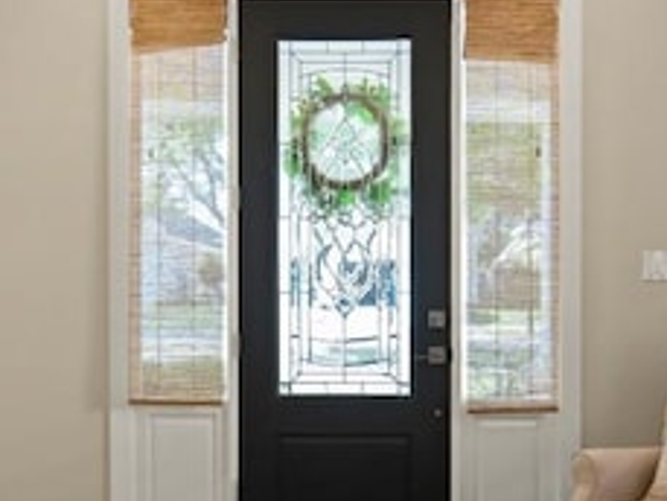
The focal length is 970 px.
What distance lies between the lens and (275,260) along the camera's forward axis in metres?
4.06

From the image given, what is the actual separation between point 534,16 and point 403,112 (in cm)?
68

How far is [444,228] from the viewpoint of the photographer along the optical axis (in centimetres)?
405

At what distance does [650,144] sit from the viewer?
403 centimetres

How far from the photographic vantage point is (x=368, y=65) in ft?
13.3

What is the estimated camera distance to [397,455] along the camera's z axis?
4.05 meters

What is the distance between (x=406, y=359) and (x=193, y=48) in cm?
158

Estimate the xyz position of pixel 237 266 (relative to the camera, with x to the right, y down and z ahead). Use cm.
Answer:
(-40, 6, 406)

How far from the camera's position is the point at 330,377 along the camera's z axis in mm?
4078

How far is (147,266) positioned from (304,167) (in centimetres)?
77

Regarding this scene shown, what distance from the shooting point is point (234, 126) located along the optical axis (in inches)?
160

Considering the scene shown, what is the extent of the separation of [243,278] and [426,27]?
1.30 meters

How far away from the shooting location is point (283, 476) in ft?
13.3

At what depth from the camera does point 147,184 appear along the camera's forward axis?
4.07 metres

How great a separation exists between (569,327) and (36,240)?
225 cm

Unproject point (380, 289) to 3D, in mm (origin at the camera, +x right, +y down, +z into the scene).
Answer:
(197, 162, 4067)

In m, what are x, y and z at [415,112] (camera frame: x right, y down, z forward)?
(0.34, -0.58, 4.05)

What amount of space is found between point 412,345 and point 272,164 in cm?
95
